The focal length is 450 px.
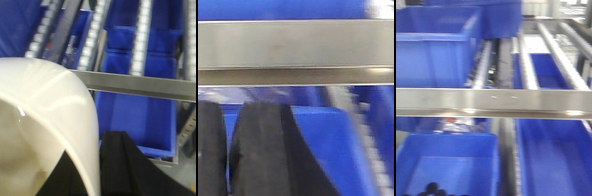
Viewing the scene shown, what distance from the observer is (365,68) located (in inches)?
23.39

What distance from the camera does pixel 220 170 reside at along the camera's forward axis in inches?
3.64

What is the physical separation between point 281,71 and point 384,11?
0.183 metres

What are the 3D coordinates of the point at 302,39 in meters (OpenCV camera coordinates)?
(0.009, -0.071, 0.555)

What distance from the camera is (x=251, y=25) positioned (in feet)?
1.714

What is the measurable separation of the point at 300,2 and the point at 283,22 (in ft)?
0.105

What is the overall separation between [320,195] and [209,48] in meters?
0.465

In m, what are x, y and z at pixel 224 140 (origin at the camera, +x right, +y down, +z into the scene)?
(-0.017, 0.010, 0.106)

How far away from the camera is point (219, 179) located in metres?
0.090

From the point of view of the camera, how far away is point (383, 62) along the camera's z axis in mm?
593

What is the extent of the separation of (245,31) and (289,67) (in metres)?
0.077

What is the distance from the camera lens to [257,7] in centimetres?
51.4

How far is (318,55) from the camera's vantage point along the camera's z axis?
568 mm

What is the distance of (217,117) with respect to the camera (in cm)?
11.1

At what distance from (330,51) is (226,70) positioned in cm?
13.2

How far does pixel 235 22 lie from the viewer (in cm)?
51.2

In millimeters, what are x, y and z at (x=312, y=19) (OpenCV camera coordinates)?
(20, -90, 521)
